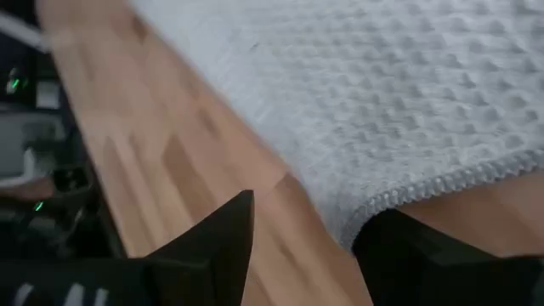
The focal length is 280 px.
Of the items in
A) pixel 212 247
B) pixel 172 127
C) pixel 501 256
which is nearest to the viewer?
pixel 212 247

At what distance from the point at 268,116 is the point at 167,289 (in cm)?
11.8

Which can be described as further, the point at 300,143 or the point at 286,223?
the point at 286,223

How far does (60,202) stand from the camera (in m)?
0.377

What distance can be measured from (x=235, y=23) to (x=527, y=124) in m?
0.144

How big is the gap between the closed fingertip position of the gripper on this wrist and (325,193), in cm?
1.9

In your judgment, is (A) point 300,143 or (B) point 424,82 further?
(A) point 300,143

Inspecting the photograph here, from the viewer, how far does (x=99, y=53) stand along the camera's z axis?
1.101 feet

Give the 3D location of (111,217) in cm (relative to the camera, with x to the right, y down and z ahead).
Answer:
(-22.8, 8.7, 37.9)

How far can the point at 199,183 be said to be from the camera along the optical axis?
0.215 m

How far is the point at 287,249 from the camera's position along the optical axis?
0.159 m

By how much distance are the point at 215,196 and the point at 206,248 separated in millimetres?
142

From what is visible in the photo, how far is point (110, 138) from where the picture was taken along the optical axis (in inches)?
13.64

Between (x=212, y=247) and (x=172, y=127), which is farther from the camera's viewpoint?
(x=172, y=127)

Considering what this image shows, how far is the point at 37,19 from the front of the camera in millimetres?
559

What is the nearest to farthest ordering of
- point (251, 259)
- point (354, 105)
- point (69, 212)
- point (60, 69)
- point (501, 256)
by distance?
point (501, 256)
point (354, 105)
point (251, 259)
point (69, 212)
point (60, 69)

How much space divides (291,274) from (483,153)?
0.376ft

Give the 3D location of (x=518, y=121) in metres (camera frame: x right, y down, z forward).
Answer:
(0.073, -0.010, 0.082)

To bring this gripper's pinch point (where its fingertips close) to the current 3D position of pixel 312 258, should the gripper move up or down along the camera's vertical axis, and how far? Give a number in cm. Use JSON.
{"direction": "down", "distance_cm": 3.7}

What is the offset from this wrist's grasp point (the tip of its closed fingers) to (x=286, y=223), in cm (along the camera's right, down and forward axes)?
(-0.5, 2.1, 4.8)

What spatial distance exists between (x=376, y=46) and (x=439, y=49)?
0.023m

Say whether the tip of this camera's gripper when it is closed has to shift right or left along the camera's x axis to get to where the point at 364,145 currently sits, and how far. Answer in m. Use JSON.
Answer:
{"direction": "right", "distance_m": 0.026}

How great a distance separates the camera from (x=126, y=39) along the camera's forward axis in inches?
10.85

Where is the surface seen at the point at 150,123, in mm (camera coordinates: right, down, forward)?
(-119, -29, 260)

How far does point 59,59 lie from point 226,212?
571mm

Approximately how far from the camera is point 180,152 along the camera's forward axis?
22.8 cm

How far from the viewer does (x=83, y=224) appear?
38.7 cm
